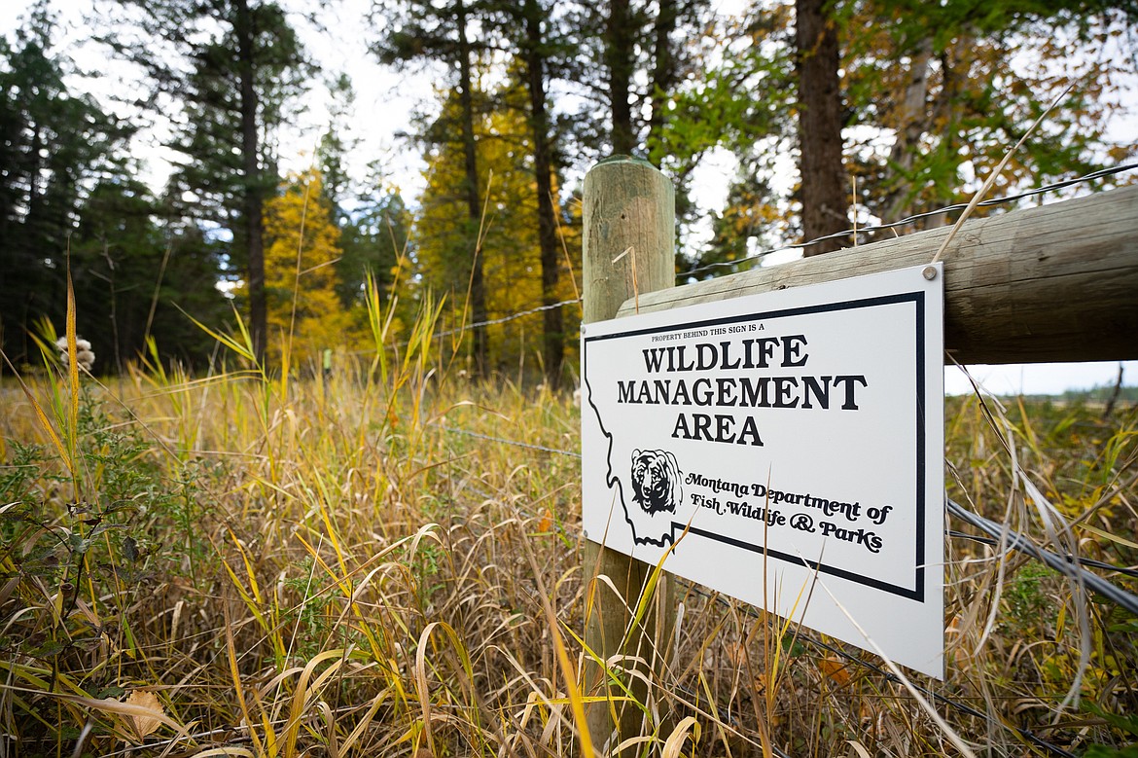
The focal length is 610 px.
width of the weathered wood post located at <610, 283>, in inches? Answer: 5.5 inches.
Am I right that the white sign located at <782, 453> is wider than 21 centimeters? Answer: Yep.
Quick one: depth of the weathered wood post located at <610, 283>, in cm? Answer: 91.1 centimeters.
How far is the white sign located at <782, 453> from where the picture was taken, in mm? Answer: 660 millimeters.
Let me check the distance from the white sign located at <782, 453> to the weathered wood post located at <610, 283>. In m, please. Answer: 0.377 meters.
